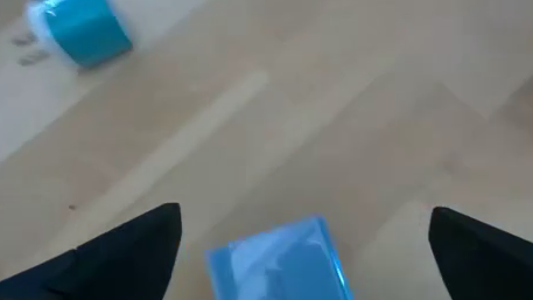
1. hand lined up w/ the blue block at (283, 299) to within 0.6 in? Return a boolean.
False
